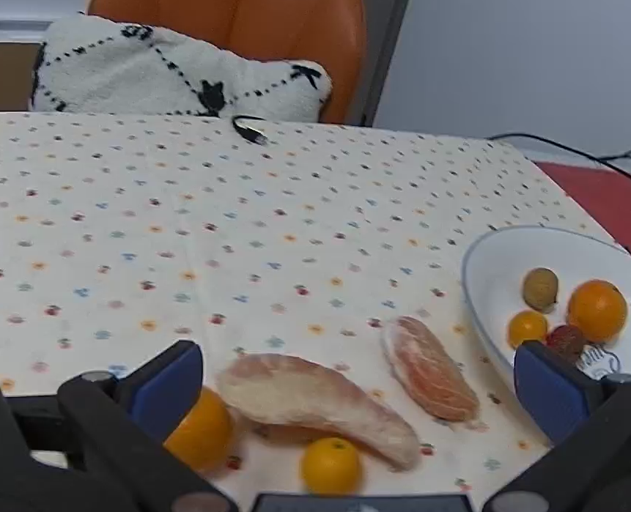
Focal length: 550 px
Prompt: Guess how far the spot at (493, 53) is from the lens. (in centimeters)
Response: Roughly 129.9 cm from the viewpoint.

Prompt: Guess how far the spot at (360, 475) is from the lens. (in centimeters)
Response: Roughly 20.4 cm from the viewpoint.

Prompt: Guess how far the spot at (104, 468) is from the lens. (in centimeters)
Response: Roughly 7.6 cm from the viewpoint.

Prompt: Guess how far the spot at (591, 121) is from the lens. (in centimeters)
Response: Roughly 102.6 cm from the viewpoint.

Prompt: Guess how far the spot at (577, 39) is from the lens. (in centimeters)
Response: Roughly 103.3 cm from the viewpoint.

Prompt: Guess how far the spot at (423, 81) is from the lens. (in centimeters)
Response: Roughly 161.4 cm from the viewpoint.

